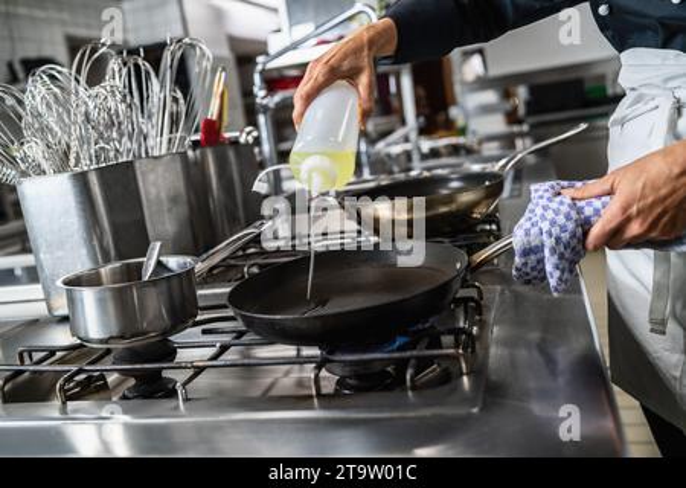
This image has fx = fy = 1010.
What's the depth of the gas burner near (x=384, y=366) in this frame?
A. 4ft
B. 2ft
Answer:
A
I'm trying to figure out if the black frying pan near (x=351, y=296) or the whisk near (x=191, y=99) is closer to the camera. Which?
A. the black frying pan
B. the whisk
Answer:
A
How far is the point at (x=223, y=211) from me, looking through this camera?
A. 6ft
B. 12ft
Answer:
A
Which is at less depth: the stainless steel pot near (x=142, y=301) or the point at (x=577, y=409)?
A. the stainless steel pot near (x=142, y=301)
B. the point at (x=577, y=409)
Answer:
B
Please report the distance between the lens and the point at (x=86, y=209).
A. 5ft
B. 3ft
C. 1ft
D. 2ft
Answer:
A
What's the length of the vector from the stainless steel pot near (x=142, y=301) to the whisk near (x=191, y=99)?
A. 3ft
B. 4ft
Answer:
A
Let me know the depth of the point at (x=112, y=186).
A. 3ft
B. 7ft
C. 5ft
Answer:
C
